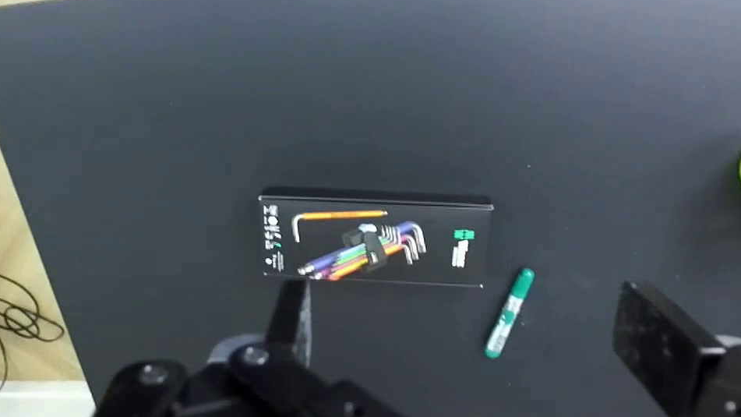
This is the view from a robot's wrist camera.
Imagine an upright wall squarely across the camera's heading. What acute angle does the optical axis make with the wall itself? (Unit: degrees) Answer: 22°
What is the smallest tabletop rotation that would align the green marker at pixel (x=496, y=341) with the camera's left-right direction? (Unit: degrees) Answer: 74°
